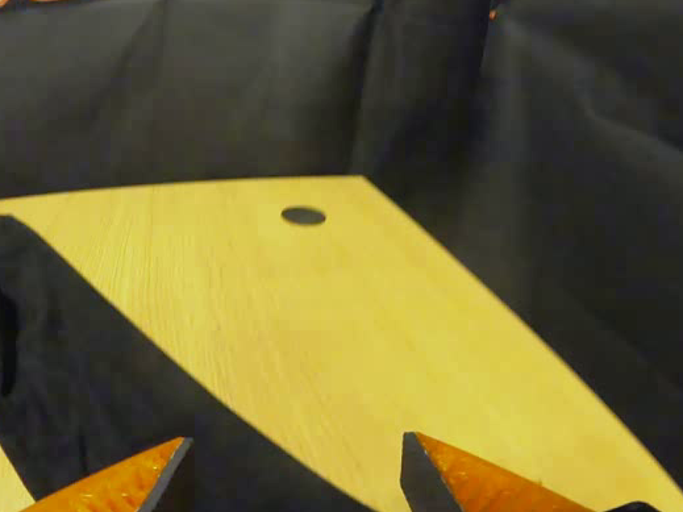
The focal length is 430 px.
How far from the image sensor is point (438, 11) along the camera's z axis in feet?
2.190

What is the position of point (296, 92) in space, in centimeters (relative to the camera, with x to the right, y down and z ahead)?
(-6.3, -29.7, 64.6)

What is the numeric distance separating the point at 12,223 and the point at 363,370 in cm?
41.9

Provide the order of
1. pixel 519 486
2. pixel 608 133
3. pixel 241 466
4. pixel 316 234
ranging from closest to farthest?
pixel 519 486 < pixel 241 466 < pixel 316 234 < pixel 608 133

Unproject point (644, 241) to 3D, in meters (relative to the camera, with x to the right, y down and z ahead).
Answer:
(0.475, -0.040, 0.559)

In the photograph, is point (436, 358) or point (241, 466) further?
point (436, 358)

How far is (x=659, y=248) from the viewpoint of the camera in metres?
0.535

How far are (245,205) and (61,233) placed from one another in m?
0.223

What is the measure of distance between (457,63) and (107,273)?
0.735 meters

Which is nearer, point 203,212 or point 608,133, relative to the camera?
point 203,212

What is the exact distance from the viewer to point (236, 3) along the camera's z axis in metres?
0.537

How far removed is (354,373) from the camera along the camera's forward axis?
0.272m

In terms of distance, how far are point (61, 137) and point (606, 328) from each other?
0.931m

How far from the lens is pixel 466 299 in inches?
14.66

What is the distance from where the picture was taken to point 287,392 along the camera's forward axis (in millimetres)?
248

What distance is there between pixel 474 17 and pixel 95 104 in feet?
2.297

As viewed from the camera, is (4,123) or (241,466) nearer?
(241,466)

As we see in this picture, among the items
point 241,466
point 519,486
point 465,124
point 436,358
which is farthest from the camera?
point 465,124

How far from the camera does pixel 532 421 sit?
242 millimetres

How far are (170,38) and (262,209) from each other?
0.340m

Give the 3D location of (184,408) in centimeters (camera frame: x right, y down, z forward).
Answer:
(-8.9, 9.9, 22.3)

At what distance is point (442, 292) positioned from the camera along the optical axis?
378mm

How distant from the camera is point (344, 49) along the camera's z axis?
24.95 inches
